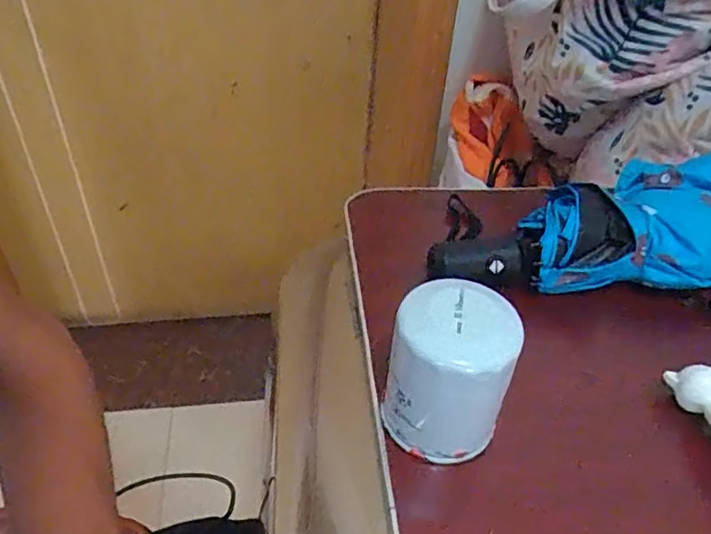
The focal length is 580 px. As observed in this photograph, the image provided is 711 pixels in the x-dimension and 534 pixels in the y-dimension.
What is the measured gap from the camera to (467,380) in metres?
0.272

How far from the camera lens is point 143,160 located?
46.90 inches

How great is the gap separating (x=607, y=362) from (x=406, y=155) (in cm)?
72.2

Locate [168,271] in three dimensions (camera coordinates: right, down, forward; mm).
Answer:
(-446, 11, 1372)

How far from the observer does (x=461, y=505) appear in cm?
30.7

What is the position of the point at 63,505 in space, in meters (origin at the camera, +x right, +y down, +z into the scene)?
(-0.184, 0.150, 0.363)

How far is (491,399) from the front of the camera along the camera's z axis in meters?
0.280

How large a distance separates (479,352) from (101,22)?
1.005 metres

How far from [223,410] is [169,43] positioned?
0.785 metres

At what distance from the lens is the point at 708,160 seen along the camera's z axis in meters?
0.428

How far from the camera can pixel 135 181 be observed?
1.201 m

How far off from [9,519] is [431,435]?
0.266 m

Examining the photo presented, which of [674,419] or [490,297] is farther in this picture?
[674,419]

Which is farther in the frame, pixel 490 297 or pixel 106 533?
pixel 106 533

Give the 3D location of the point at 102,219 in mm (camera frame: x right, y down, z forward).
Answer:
(-545, -102, 1241)

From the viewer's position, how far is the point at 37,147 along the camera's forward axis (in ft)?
3.662

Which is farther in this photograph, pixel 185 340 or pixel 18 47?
pixel 185 340

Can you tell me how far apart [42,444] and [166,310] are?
1.113m

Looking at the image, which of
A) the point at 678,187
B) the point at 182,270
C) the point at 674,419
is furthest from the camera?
the point at 182,270

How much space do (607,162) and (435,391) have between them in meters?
0.444

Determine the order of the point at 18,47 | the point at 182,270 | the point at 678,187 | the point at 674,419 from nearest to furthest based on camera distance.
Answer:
the point at 674,419 → the point at 678,187 → the point at 18,47 → the point at 182,270

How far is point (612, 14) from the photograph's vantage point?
0.540 meters

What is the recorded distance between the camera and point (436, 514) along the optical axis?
11.92 inches
